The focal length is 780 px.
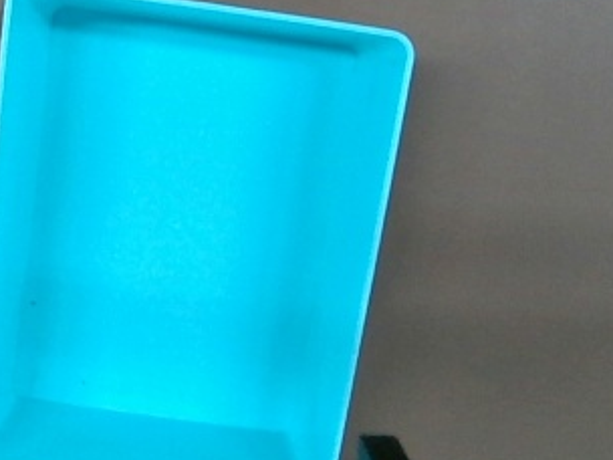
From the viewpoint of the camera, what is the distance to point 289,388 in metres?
0.59

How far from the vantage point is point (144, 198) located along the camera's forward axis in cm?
54.9

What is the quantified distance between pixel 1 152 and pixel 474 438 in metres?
0.41

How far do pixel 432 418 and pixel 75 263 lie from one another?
0.29m

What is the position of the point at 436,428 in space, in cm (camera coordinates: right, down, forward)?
(9.5, 14.8, 62.2)

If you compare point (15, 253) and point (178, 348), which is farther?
point (178, 348)

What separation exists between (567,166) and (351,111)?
0.16m

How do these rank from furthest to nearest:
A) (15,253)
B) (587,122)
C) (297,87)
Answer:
(587,122)
(297,87)
(15,253)

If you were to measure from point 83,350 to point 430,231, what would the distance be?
0.27 meters

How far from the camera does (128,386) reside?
58.0 cm

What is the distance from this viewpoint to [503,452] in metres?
0.63

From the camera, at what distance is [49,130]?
0.53m

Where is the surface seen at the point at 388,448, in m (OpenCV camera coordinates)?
(0.014, 0.039, 0.146)

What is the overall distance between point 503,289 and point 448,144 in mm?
116

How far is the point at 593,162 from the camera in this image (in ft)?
1.94

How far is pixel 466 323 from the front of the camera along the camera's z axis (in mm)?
607

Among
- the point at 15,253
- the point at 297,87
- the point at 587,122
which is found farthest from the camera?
the point at 587,122

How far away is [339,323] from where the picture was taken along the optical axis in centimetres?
53.1

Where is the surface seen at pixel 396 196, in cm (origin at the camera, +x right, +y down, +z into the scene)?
(6.2, -2.5, 57.7)

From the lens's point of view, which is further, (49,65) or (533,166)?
(533,166)

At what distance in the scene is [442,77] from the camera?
56.2 cm

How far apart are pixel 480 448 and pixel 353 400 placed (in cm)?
10.6
